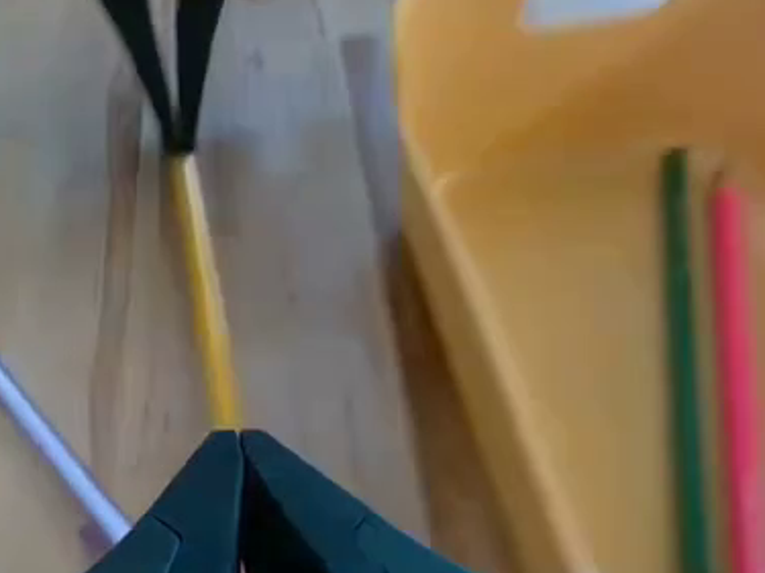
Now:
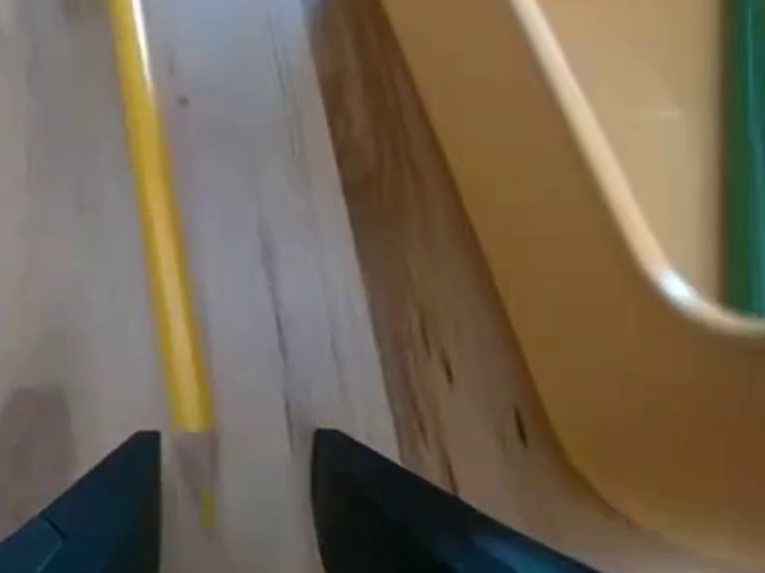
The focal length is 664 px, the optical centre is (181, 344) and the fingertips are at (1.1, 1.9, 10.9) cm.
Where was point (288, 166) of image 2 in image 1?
[364, 345]
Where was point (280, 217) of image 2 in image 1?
[357, 381]
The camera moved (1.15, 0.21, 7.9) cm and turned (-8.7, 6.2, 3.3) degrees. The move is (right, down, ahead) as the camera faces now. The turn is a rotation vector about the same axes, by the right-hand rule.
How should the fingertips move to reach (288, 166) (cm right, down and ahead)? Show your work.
Same point in image 1: (364, 345)
Lens distortion: small
Without the rotation = (364, 345) rotated by (8.7, -6.2, -3.3) degrees = (287, 236)
Disparity in y = 236 − 166 = 70 px
Pixels from centre = 236 − 344 = -108 px
Depth = (focal length × move down − pixels from centre × move ahead) / disparity = (664 × 0.21 − (-108) × 7.9) / 70 = (139.44 − (-853.2)) / 70 = 992.64 / 70 = 14.2 cm
Right of the camera = (x − centre x) × depth / focal length = (288 − 181) × 14.2 / 664 = 2.3 cm
Down from the camera = (y − centre y) × depth / focal length = (166 − 344) × 14.2 / 664 = -3.8 cm
Offset = (right, down, depth) − fingertips = (2.3, -3.8, 14.2) − (1.1, 1.9, 10.9) = (1.2, -5.7, 3.3) cm
Is that point where the fingertips would close? no
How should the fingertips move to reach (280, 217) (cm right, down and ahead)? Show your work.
Same point in image 1: (357, 381)
Lens distortion: small
Without the rotation = (357, 381) rotated by (8.7, -6.2, -3.3) degrees = (281, 272)
Disparity in y = 272 − 217 = 55 px
Pixels from centre = 272 − 344 = -72 px
Depth = (focal length × move down − pixels from centre × move ahead) / disparity = (664 × 0.21 − (-72) × 7.9) / 55 = (139.44 − (-568.8)) / 55 = 708.24 / 55 = 12.9 cm
Right of the camera = (x − centre x) × depth / focal length = (280 − 181) × 12.9 / 664 = 1.9 cm
Down from the camera = (y − centre y) × depth / focal length = (217 − 344) × 12.9 / 664 = -2.5 cm
Offset = (right, down, depth) − fingertips = (1.9, -2.5, 12.9) − (1.1, 1.9, 10.9) = (0.8, -4.4, 2.0) cm
Is that point where the fingertips would close? no
